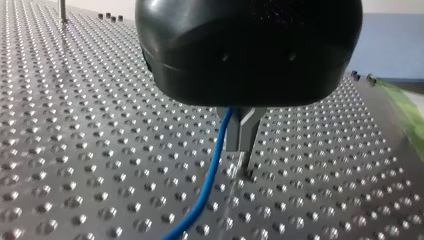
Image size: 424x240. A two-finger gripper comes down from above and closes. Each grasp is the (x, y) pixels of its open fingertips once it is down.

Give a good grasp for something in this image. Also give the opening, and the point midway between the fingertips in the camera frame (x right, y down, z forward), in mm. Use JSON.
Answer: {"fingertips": [[191, 162], [240, 188]], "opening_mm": 40, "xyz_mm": [0, 31, 204]}

